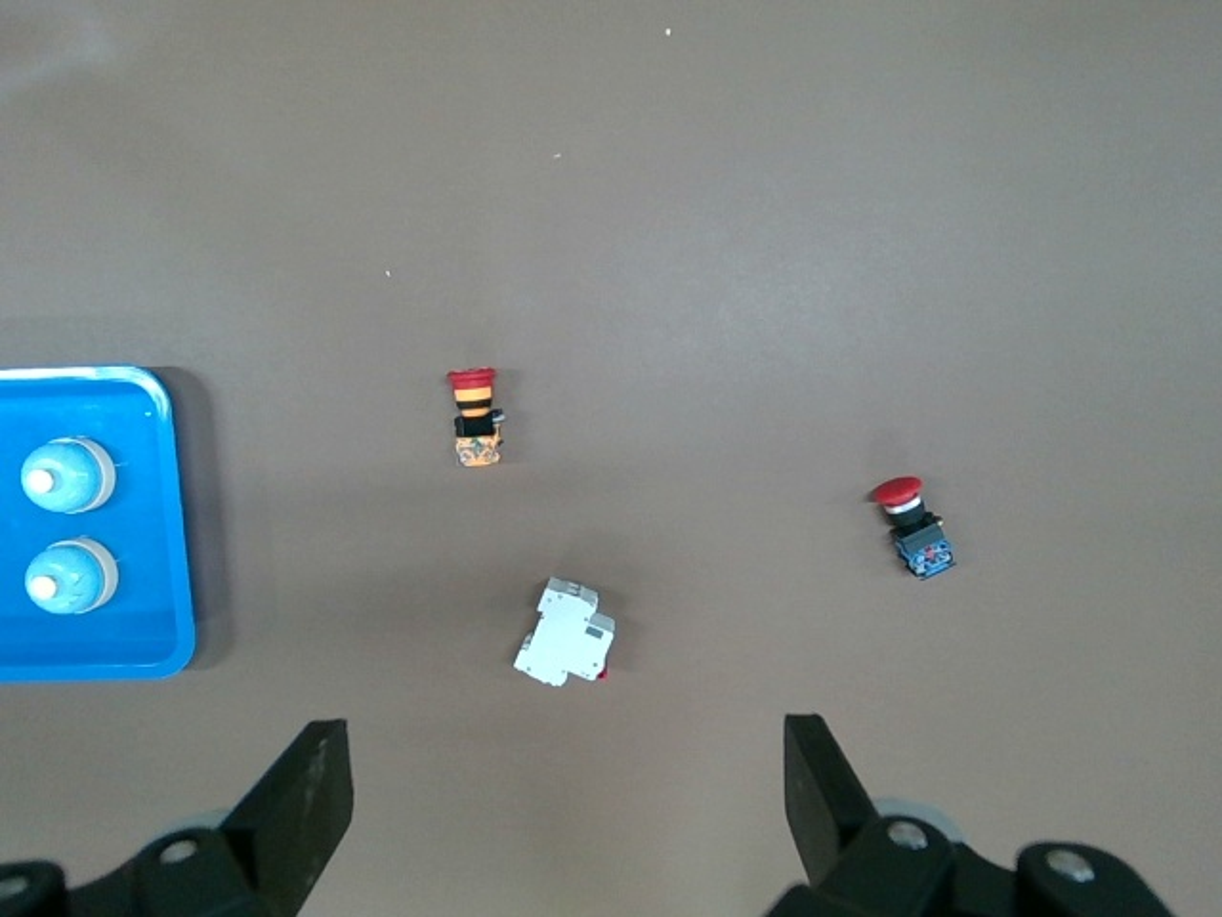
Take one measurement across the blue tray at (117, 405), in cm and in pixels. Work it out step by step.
Real span ~ 26.4 cm
Edge pixels: (97, 367), (97, 679)
Span in the image = 679 - 367 = 312 px
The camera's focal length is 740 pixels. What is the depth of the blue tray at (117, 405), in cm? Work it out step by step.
Distance = focal length * real span / span in the image = 740 * 26.4 / 312 = 62.6 cm
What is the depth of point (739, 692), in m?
0.640
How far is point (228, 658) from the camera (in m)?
0.649
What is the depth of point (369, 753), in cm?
65.6
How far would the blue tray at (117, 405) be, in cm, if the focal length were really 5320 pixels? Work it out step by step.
Distance = focal length * real span / span in the image = 5320 * 26.4 / 312 = 450.2 cm
